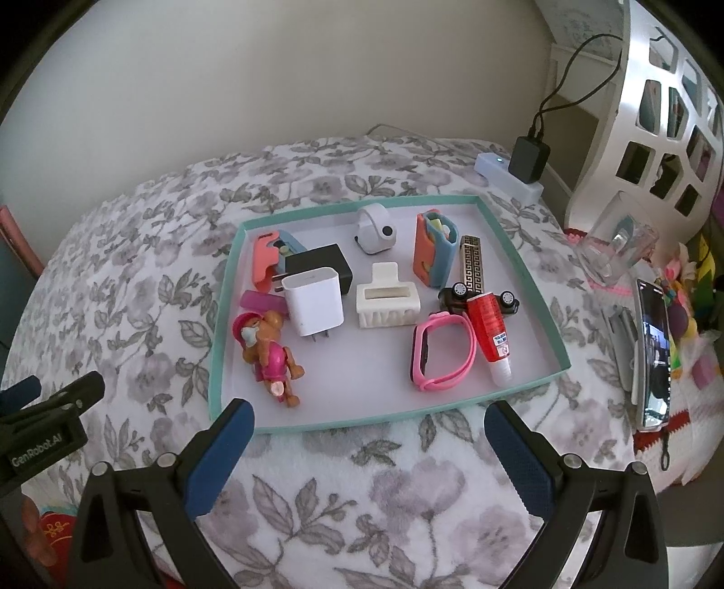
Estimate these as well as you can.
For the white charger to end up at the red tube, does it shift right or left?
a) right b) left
a) right
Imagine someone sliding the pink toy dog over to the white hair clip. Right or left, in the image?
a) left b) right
b) right
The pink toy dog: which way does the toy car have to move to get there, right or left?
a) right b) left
b) left
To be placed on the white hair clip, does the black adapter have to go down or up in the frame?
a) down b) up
a) down
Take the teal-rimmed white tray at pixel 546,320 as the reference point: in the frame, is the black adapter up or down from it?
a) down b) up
b) up
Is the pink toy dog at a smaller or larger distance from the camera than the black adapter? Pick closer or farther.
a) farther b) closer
b) closer
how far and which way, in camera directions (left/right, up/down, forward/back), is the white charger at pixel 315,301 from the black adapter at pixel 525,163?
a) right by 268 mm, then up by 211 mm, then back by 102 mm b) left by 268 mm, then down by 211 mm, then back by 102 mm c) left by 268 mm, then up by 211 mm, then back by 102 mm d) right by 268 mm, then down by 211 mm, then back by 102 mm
b) left by 268 mm, then down by 211 mm, then back by 102 mm
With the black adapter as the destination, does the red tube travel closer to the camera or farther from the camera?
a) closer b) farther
b) farther
